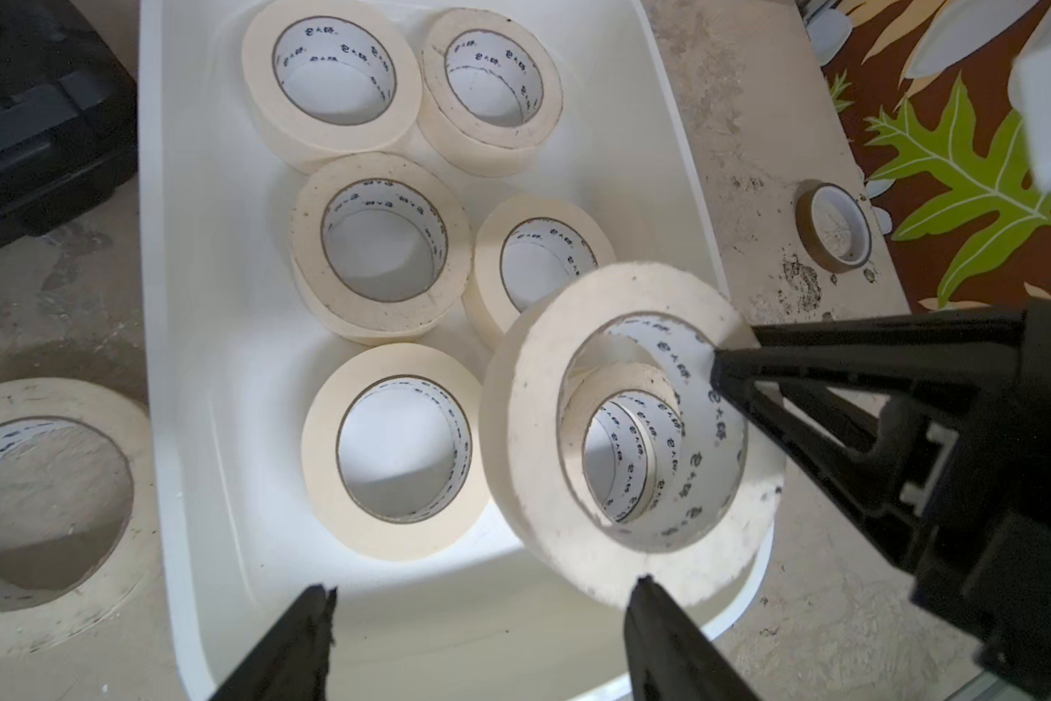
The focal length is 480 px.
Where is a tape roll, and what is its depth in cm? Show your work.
Position in the image: (331, 65)
Edges: (251, 98), (410, 50)
Span in pixels = sqrt((410 - 251)**2 + (98 - 50)**2) = 166 px
Physical span ~ 11.5 cm
Distance from the camera = focal length * physical span / span in pixels = 480 * 11.5 / 166 = 33.3 cm
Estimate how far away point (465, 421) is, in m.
0.298
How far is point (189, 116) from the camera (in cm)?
26.6
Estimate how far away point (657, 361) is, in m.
0.218
